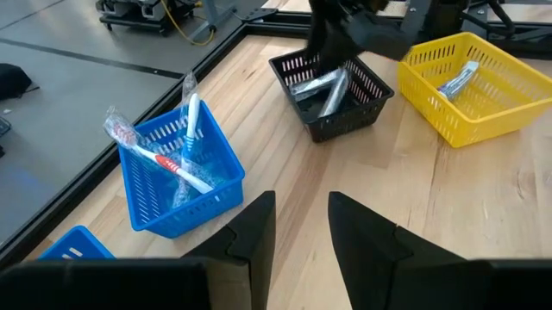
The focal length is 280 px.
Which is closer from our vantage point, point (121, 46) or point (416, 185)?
point (416, 185)

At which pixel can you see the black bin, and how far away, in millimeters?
(332,90), 401 millimeters

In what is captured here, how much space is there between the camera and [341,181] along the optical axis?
31.8cm

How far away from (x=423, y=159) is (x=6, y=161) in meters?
2.532

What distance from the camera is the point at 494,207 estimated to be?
0.271 meters

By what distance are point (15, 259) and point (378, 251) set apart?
41.3 cm

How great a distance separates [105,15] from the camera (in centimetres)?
302.2

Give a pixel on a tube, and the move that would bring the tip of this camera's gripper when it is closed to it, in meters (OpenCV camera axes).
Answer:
[456,78], offset (0.221, -0.121, 0.248)

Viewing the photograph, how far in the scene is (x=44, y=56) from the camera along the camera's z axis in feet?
9.535

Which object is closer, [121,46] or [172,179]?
[172,179]

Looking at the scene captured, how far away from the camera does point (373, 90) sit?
348mm

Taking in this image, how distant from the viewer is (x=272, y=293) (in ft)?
0.823

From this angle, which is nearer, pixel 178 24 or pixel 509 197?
pixel 509 197

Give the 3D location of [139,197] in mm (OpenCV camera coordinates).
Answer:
(-142, 41, 284)

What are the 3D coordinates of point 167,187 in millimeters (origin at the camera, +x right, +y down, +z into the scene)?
(-137, 37, 346)

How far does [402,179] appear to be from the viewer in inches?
12.09

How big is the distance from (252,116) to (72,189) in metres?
0.252

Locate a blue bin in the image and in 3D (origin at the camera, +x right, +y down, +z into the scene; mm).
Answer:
(176,176), at (-116, 21, 319)

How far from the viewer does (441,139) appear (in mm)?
335

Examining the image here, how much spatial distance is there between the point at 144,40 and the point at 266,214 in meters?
3.275
